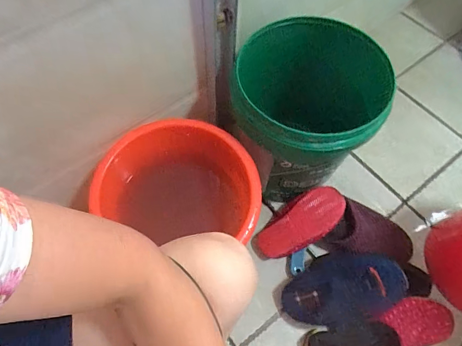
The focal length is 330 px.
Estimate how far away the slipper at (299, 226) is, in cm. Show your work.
Edges: (257, 254), (342, 195)
True size across the line of sight ≈ 26.3 cm
Size in pixels = √((342 − 257)² + (254 − 195)²) = 103 px
Depth = focal length × true size / size in pixels = 330 × 26.3 / 103 = 84.3 cm
